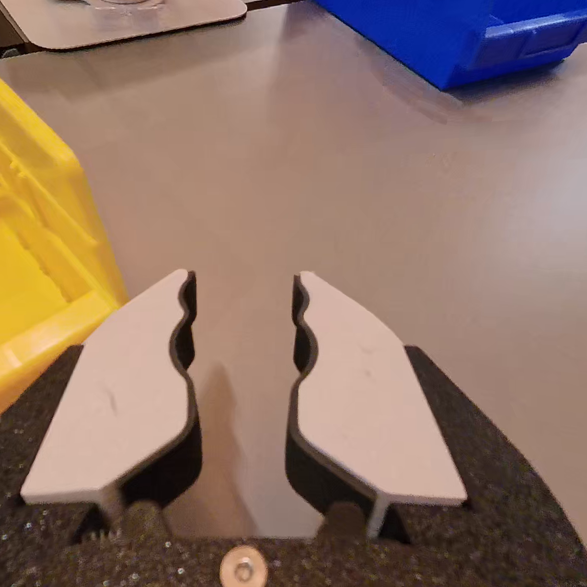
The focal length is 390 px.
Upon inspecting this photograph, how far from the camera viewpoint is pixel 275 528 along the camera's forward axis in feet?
0.48

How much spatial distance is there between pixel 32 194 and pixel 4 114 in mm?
27

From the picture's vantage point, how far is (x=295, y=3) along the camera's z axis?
460 mm

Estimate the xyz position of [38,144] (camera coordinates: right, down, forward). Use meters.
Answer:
(-0.073, -0.042, 0.102)

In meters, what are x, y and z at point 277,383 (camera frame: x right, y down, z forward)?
(-0.010, 0.043, 0.183)

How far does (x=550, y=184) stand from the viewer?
317 mm

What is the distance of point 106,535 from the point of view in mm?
59

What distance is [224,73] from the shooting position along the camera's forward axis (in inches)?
13.57

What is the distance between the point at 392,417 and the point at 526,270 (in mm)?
220

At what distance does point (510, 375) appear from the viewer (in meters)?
0.21

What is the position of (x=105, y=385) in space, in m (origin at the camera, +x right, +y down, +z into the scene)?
(-0.040, 0.019, 0.076)

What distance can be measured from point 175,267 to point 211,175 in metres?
0.08

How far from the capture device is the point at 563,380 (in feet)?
0.70

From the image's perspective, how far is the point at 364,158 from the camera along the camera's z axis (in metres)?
0.30

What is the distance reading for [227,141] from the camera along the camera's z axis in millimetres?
288
